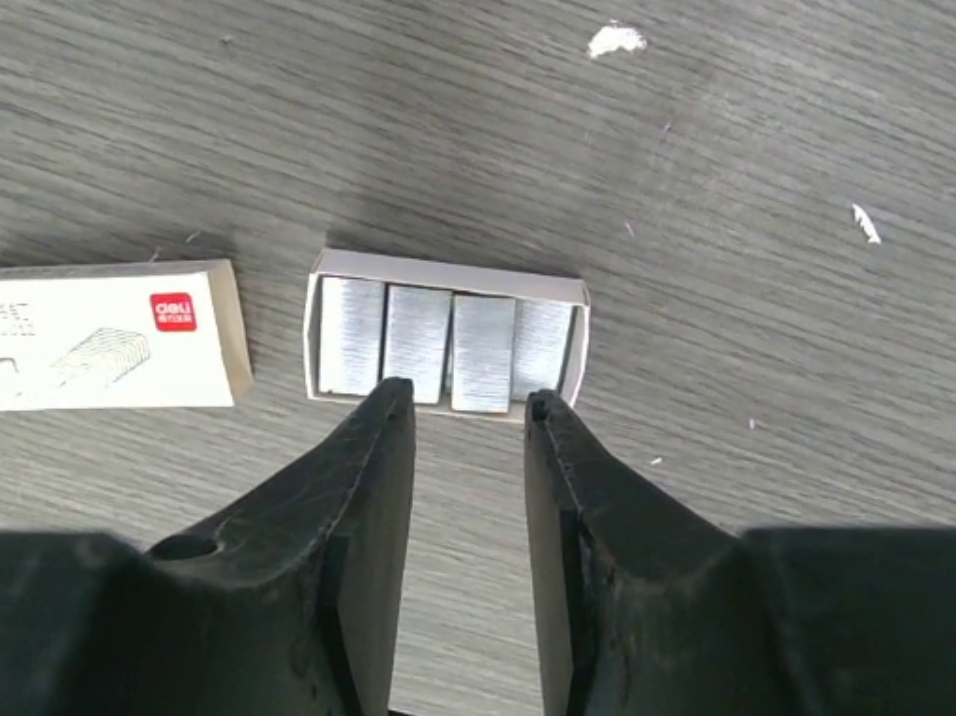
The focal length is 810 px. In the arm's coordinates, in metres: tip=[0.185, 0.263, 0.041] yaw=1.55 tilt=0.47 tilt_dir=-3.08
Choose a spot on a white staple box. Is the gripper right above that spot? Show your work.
White staple box: at (77, 336)
Where the gripper would land: (471, 359)
Gap right in the image ≈ -0.078 m
Gap up in the image ≈ 0.005 m
Image right, in the arm's axes = (cos(yaw), sin(yaw)) = (cos(1.55), sin(1.55)) = (0.021, 1.000)
Image up, in the arm's axes = (-sin(yaw), cos(yaw)) = (-1.000, 0.021)
Move = gap right × image right + gap up × image up = -0.078 × (0.021, 1.000) + 0.005 × (-1.000, 0.021) = (-0.007, -0.078) m
Goal = tip + move = (0.185, 0.263) + (-0.007, -0.078) = (0.178, 0.185) m
Length of the move = √((-0.007)² + (-0.078)²) = 0.078 m
Lined up (within 0.02 m)? 0.078 ≥ 0.02, so no
